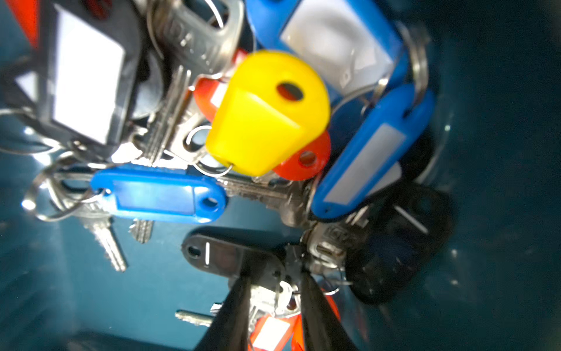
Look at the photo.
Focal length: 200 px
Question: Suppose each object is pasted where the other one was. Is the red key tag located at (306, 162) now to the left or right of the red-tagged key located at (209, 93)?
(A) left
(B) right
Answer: (A)

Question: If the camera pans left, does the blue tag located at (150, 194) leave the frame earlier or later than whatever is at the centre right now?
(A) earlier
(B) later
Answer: (B)

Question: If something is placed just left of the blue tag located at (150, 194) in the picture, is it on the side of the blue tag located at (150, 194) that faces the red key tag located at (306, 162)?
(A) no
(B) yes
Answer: (A)

